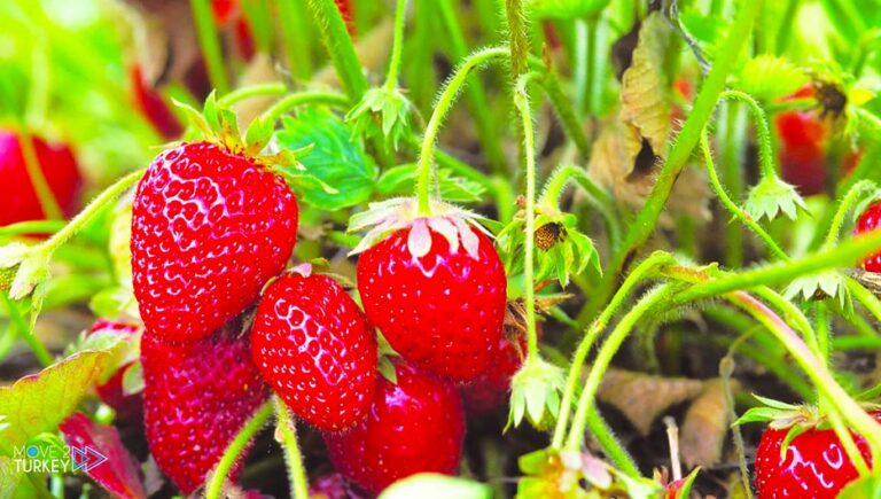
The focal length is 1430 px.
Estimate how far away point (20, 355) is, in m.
0.427
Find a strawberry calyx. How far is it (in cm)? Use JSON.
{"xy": [418, 226], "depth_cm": 28.6}
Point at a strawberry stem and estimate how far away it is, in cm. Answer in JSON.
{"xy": [530, 210], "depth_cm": 27.4}
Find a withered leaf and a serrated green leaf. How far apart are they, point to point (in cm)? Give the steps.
Withered leaf: pixel (645, 395), depth ≈ 35.1 cm
Serrated green leaf: pixel (328, 160), depth ≈ 33.7 cm
Offset across the image ≈ 9.5 cm
Depth offset = 35.1 - 33.7 = 1.4 cm
Total distance = √(offset across the image² + depth offset²) = √(9.5² + 1.4²) = 9.6 cm
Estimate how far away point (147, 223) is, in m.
0.295
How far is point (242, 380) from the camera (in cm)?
31.4
